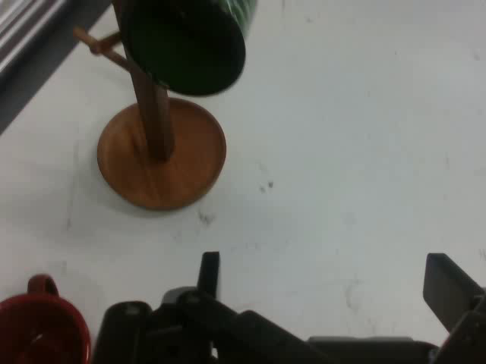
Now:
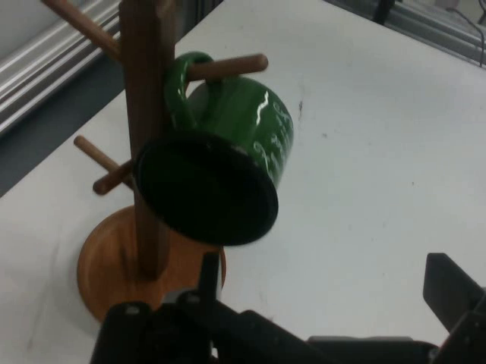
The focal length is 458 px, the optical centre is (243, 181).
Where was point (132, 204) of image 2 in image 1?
[135, 102]
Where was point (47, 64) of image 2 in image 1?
out of view
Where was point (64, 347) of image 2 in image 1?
[97, 222]
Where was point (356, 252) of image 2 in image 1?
[344, 119]
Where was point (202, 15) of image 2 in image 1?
out of view
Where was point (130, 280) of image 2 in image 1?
[145, 163]
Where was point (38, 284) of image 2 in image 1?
[66, 177]
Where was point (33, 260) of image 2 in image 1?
[58, 158]
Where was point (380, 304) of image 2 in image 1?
[369, 160]
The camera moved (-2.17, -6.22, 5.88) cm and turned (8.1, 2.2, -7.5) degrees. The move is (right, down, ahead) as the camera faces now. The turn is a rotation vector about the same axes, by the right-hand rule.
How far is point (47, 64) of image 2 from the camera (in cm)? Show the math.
Match in image 1: out of view, so can't triangulate
Depth by eye ≈ 72.2 cm
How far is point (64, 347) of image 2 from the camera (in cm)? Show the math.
Match in image 1: (97, 222)
Lens distortion: small
Corrected for the turn = (97, 222) rotated by (-8.1, -2.2, 7.5) degrees = (66, 268)
Shift in y = 268 − 347 = -79 px
Pixels from centre = 268 − 181 = 87 px
Depth = (focal length × move down − pixels from centre × move ahead) ÷ shift = (458 × (-6.22) − 87 × 5.88) ÷ (-79) = (-2848.76 − 511.56) ÷ (-79) = -3360.32 ÷ (-79) = 42.5 cm
